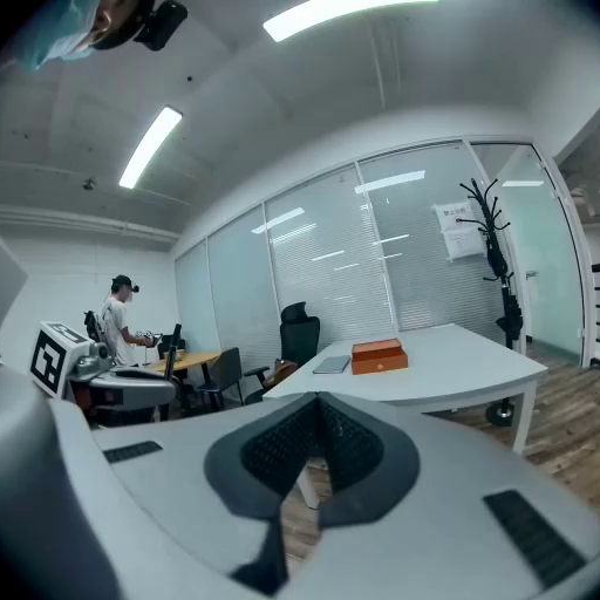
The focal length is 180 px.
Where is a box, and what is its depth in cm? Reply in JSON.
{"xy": [367, 363], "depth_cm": 70.8}
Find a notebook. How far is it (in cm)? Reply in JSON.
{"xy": [335, 363], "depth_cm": 89.7}
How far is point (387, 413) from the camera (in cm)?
7.9
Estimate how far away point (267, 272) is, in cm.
186.3
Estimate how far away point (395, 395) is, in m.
0.494
